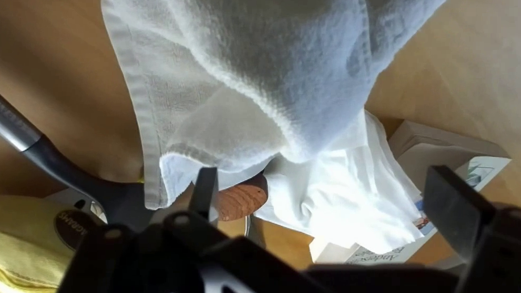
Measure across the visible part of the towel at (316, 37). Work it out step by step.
Actual size ≈ 20.1 cm
Opposite edges: (126, 81), (433, 11)
Size in pixels = sqrt((433 - 126)^2 + (81 - 11)^2) = 315 px
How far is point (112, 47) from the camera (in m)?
0.27
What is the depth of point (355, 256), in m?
0.43
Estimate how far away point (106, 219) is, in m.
0.30
